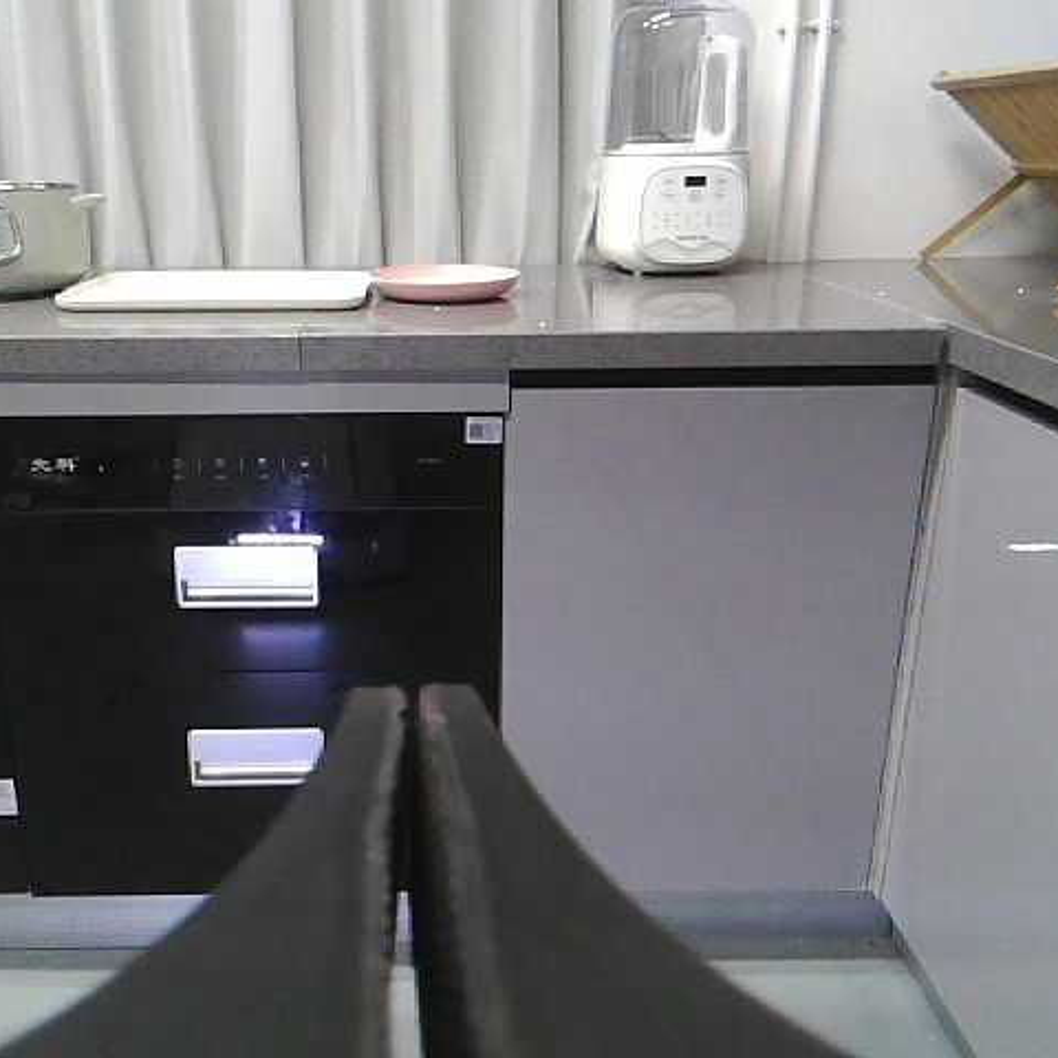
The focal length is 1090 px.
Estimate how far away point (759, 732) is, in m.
1.327
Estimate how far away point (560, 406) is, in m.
1.195
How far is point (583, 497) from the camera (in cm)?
122.9
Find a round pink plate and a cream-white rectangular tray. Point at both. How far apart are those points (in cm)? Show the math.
Round pink plate: at (446, 285), depth ≈ 133.3 cm
Cream-white rectangular tray: at (201, 287), depth ≈ 143.2 cm
Difference across the image ≈ 31.8 cm
Depth difference = 143.2 - 133.3 = 9.9 cm
Straight-line distance = √(difference across the image² + depth difference²) = √(31.8² + 9.9²) = 33.3 cm
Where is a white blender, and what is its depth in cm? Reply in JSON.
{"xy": [671, 214], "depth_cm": 153.9}
